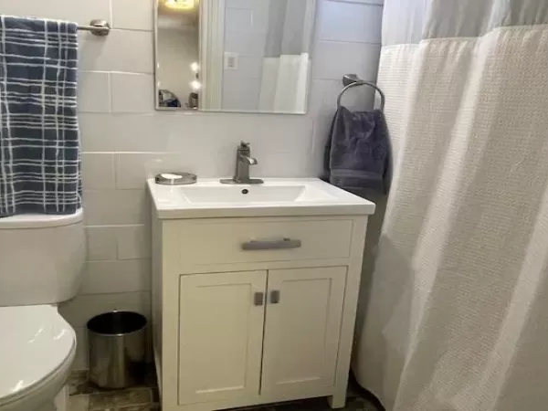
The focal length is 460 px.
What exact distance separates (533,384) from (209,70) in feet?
4.61

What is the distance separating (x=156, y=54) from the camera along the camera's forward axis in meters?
1.63

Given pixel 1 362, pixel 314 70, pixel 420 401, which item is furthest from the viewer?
pixel 314 70

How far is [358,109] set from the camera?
1.90m

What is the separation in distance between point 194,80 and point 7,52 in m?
0.59

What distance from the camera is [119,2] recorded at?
61.8 inches

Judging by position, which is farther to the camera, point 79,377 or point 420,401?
point 79,377

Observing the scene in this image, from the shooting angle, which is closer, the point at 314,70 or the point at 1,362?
the point at 1,362

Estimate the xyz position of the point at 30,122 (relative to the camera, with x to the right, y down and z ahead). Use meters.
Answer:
(-0.79, -0.27, 1.49)

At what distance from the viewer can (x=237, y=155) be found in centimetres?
179

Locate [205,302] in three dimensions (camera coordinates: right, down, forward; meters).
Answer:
(-0.22, 0.31, 1.48)

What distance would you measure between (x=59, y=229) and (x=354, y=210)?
97 cm

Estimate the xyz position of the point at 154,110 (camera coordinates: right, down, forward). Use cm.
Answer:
(-44, -35, 169)

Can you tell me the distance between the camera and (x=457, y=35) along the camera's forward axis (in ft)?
4.36

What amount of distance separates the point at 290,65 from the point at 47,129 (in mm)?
903

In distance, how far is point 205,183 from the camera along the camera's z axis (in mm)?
1750

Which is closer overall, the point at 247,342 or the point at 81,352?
the point at 247,342

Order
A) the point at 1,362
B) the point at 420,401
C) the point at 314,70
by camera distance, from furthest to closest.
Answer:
the point at 314,70, the point at 420,401, the point at 1,362

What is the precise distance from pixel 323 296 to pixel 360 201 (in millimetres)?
353

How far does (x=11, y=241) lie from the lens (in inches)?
58.1

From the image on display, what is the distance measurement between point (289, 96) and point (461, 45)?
68 centimetres

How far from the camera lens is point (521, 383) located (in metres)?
1.14

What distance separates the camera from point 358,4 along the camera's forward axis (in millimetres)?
1788
